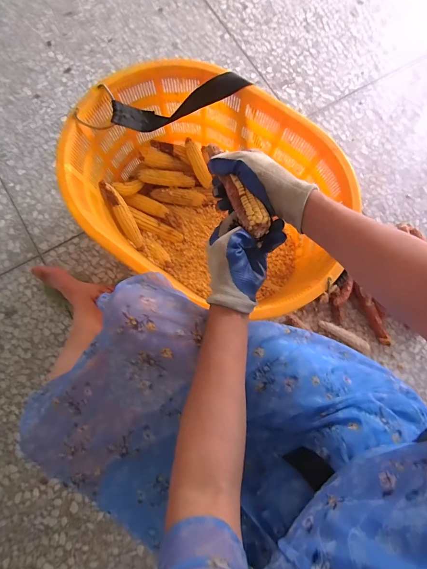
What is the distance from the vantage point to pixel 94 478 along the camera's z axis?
42.2 centimetres

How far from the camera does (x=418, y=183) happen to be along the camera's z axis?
0.984 metres

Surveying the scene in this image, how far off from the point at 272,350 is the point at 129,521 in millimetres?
312

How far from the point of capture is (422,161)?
1000 mm

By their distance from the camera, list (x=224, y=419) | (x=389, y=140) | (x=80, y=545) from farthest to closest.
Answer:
(x=389, y=140)
(x=80, y=545)
(x=224, y=419)

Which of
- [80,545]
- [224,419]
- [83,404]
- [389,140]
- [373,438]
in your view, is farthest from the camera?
[389,140]

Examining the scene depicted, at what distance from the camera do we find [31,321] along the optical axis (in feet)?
2.902

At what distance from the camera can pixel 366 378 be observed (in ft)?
1.379

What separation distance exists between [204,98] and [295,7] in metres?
0.819

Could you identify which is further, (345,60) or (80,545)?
(345,60)

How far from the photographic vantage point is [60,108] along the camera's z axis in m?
1.040

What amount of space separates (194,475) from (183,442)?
0.033m

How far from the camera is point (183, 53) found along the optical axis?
1101 mm

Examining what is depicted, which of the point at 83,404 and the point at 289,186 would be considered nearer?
the point at 289,186

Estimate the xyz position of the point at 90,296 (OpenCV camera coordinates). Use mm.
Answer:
(-315, 31, 767)

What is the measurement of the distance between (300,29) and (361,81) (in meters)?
0.307

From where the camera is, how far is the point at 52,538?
77.2 centimetres

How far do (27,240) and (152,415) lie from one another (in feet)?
2.557

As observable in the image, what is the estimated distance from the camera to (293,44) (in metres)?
1.106

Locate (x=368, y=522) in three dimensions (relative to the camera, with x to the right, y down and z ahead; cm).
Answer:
(10.6, 16.2, 20.3)

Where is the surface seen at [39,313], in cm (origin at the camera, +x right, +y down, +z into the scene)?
(-50.8, 8.5, 87.2)

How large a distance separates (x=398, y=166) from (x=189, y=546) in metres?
1.170

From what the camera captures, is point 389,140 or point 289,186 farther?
point 389,140
